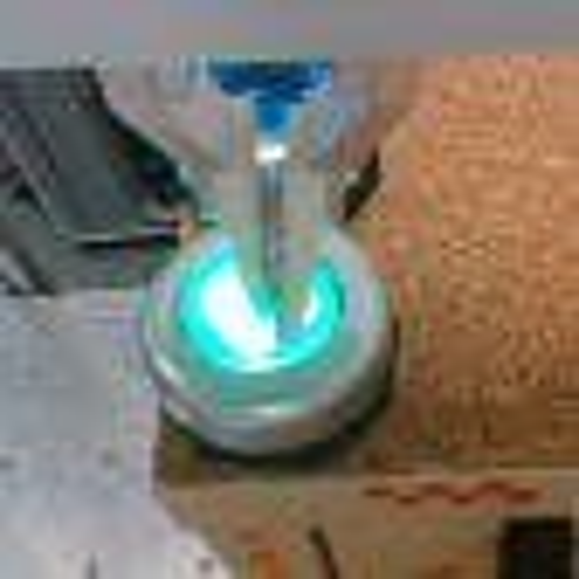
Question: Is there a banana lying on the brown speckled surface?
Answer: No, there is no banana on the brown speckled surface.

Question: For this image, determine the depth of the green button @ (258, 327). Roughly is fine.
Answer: 0.19 metres

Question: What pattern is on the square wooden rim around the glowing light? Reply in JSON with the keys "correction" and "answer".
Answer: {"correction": "The rim around the glowing light is round and silver-grey, not square and wooden.", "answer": "It has no visible pattern."}

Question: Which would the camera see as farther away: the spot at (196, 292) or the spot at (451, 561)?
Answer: The spot at (451, 561)

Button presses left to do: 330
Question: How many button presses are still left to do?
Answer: There are 330 button presses left to do.

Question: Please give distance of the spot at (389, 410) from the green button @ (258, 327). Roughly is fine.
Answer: 0.05 metres

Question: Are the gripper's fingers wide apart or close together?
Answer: Close together

